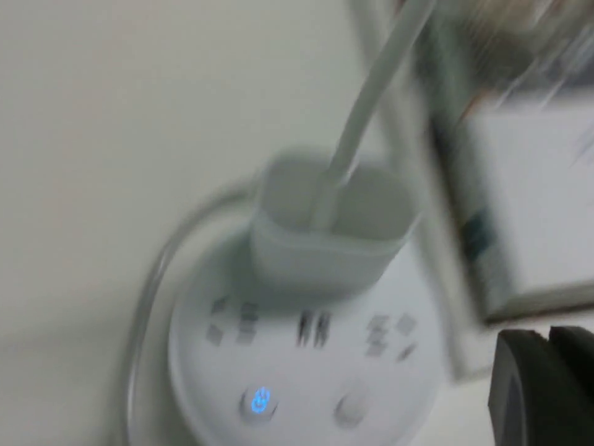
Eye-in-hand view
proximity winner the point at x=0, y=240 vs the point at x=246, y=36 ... the point at x=0, y=240
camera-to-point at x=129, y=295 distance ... 312 millimetres
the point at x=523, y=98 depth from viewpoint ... 350 millimetres
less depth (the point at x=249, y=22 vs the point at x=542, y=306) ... the point at x=542, y=306
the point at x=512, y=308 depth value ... 309 millimetres
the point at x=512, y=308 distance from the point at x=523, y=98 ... 136 millimetres
